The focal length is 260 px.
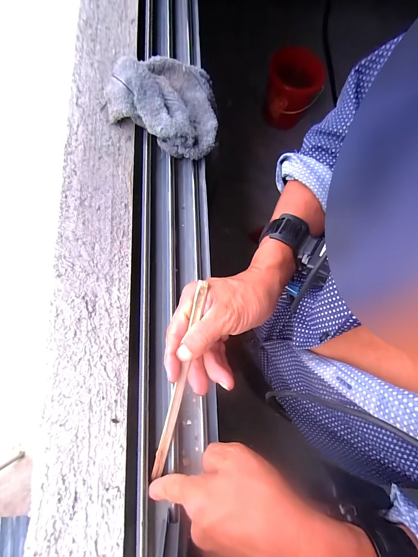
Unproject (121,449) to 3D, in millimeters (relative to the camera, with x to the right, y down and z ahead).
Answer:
(-101, 199, 289)

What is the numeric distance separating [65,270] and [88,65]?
0.362 metres

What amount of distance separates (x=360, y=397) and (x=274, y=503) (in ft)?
0.356

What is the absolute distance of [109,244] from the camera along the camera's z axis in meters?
0.360

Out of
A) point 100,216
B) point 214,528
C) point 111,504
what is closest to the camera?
point 214,528

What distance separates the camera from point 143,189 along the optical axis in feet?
1.252

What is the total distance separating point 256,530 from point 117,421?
0.183 meters

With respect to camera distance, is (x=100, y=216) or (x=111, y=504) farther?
(x=100, y=216)

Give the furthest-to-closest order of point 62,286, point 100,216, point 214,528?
point 100,216 > point 62,286 > point 214,528

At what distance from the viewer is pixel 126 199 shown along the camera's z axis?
1.250 ft

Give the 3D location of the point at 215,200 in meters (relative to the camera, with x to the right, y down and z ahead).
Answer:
(0.042, -0.454, 1.542)

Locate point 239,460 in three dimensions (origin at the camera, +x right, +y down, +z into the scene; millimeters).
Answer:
(27, 161, 217)

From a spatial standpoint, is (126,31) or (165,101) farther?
(126,31)

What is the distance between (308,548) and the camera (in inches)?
6.89

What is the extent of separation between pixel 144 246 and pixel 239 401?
0.414m

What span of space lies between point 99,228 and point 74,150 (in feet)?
0.446

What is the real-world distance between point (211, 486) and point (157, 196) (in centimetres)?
35.5

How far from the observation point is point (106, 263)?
352 millimetres

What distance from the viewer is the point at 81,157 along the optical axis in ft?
1.298

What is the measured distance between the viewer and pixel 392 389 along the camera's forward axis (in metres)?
0.184

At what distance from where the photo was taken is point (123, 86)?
355mm

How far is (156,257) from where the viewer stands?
373 mm

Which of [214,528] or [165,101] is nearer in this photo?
[214,528]
